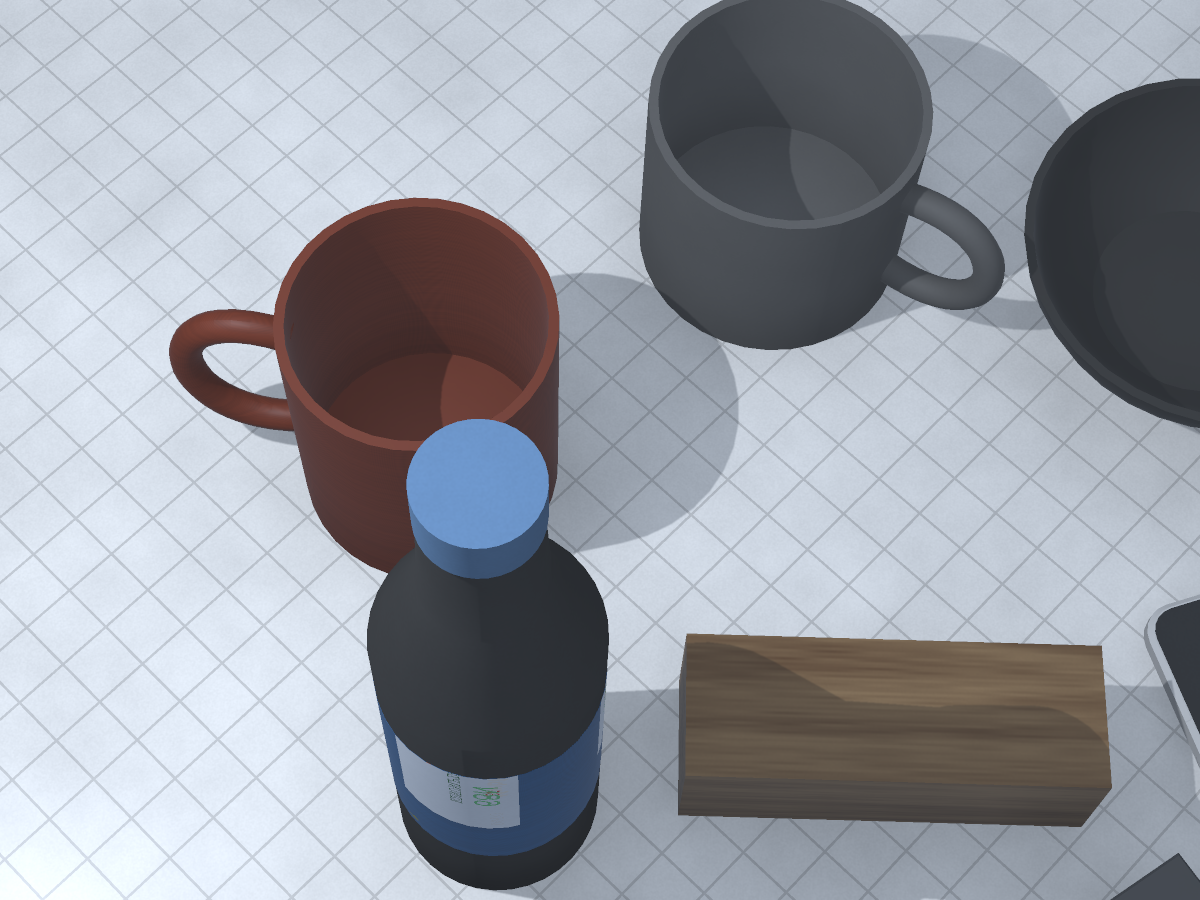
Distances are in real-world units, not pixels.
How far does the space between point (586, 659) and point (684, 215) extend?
0.649 ft

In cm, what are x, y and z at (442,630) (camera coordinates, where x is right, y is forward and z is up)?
(-3.6, 52.8, -4.1)

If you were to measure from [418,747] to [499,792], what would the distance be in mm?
29

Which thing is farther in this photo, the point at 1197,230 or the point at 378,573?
the point at 1197,230

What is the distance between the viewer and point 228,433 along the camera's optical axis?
74.2cm

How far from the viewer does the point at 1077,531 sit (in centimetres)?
73.4

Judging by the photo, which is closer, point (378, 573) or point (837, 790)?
point (837, 790)

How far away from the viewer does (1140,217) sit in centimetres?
77.7

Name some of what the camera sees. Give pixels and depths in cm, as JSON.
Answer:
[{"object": "bottle", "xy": [489, 665], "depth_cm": 53.2}, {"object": "block", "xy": [892, 730], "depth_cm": 66.1}]

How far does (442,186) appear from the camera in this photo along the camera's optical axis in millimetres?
782

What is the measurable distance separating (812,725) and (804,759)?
0.034ft

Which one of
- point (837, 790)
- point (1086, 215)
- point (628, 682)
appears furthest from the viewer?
point (1086, 215)

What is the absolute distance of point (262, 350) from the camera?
755 millimetres

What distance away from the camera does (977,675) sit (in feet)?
2.19

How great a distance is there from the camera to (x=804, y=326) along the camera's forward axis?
0.75m

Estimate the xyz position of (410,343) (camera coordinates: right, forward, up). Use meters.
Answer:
(-0.061, 0.743, 0.034)

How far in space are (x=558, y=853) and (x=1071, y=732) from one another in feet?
0.50

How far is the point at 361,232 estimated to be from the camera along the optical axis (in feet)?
2.20
